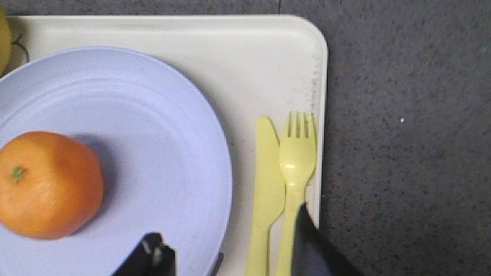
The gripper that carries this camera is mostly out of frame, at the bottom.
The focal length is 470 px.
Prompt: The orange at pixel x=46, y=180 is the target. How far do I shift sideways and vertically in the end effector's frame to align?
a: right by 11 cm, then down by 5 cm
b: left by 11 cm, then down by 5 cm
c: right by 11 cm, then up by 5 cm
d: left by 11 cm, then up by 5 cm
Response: b: left by 11 cm, then down by 5 cm

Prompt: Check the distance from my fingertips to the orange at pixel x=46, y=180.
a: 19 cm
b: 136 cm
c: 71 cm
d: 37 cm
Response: a: 19 cm

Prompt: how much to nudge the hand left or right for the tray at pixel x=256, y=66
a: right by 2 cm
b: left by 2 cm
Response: a: right by 2 cm

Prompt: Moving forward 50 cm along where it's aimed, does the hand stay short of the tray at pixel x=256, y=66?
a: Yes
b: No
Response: b: No

